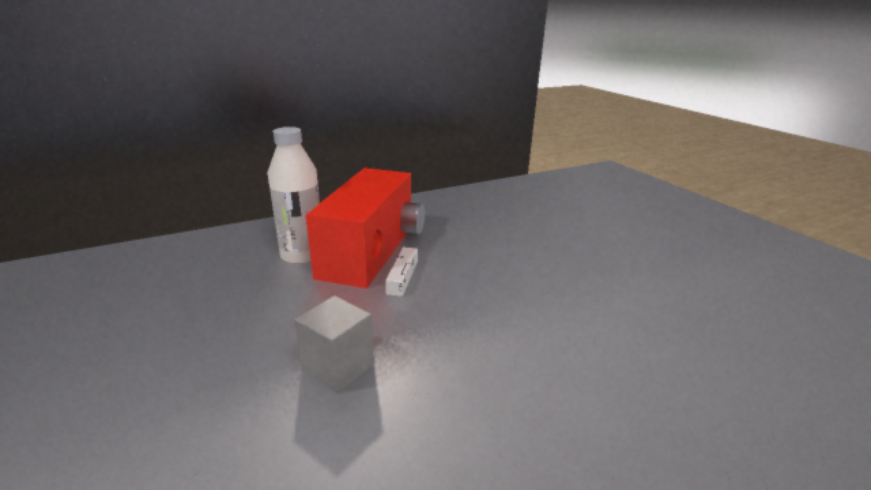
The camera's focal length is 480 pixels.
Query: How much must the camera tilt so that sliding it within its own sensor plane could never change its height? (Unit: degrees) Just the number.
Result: 62
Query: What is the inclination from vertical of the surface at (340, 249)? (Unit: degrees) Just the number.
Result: 0
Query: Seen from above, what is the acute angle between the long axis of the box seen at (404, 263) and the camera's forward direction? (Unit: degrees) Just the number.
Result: 10
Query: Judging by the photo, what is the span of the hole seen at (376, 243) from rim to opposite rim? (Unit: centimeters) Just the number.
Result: 3
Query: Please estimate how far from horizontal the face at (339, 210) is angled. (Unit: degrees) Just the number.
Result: 0
